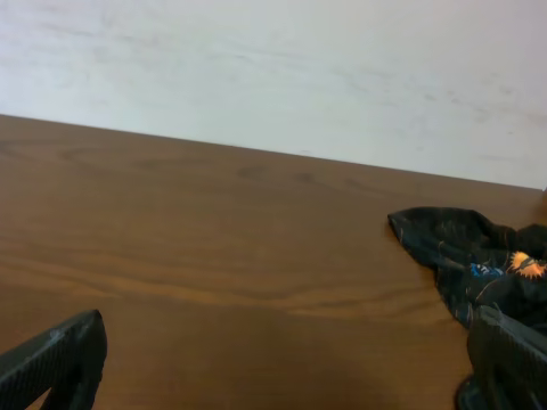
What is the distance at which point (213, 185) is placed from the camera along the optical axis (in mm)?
487

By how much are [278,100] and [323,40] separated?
0.347 ft

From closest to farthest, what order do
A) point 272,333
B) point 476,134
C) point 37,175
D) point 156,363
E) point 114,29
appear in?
point 156,363 → point 272,333 → point 37,175 → point 114,29 → point 476,134

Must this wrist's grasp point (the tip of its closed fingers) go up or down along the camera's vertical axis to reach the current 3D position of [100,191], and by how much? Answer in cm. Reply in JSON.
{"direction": "up", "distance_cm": 5.0}

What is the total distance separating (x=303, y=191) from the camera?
511mm

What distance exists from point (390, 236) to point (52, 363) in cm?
42.2

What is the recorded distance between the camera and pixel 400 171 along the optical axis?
0.628m

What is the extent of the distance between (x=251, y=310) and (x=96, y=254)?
155 millimetres

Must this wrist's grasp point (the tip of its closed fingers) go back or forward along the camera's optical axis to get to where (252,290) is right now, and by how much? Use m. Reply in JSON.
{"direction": "forward", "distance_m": 0.244}

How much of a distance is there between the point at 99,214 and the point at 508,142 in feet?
2.057

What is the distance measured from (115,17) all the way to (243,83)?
18.9cm

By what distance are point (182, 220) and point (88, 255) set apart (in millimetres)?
103

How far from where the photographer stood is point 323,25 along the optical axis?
507 mm

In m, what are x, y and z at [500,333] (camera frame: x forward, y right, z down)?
(0.081, 0.051, 0.029)

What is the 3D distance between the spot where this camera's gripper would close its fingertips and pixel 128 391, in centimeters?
19.9

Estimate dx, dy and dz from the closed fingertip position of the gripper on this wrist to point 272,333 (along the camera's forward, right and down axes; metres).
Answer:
(0.207, -0.003, 0.070)

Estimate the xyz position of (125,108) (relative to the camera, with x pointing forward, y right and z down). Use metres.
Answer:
(0.563, -0.223, -0.146)

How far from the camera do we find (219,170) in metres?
0.526

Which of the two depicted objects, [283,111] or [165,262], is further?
[283,111]

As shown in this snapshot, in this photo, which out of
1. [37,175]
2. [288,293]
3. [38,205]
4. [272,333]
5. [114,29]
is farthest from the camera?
[114,29]

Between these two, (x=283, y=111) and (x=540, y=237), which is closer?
(x=540, y=237)

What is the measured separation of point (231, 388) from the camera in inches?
10.12

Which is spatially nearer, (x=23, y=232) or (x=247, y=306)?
(x=247, y=306)

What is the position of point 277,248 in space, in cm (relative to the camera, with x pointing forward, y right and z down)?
(39.7, 0.5, 4.7)

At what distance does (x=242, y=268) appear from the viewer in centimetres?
36.4

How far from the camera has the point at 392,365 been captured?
0.293 m

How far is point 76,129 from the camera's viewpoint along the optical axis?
56.4 cm
